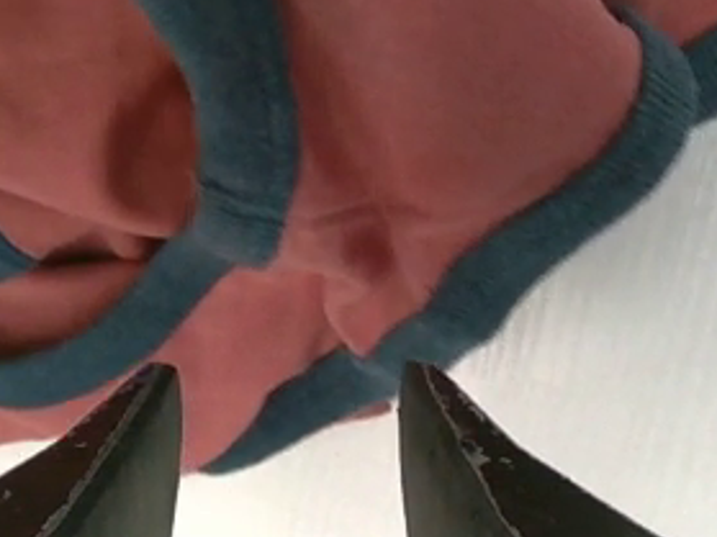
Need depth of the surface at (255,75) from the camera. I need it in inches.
about 5.3 in
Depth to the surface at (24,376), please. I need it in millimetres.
about 248 mm
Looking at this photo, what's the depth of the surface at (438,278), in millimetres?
about 179 mm
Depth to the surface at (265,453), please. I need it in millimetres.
about 253 mm
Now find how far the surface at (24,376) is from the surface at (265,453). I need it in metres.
about 0.063 m
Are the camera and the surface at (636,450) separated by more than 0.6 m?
no
